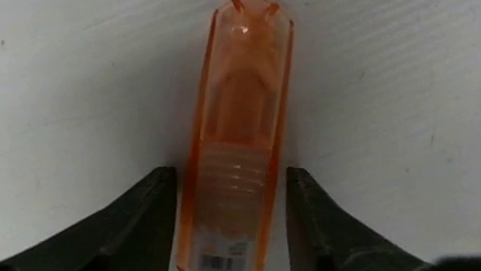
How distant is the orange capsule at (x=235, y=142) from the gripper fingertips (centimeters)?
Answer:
Around 1.8 cm, I'd say.
